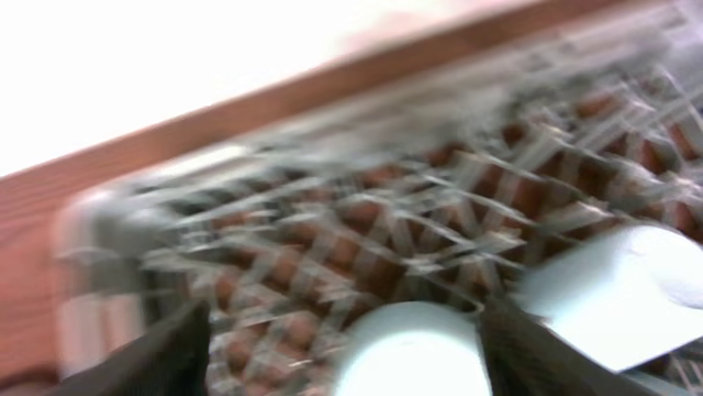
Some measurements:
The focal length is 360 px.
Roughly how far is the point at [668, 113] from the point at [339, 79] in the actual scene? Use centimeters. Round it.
29 cm

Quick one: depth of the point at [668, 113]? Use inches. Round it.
11 in

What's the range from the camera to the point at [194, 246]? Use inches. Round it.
12 in

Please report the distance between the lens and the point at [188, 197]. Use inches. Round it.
11 in

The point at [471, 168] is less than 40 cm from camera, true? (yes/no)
yes

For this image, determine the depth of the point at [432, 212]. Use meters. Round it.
0.30 m

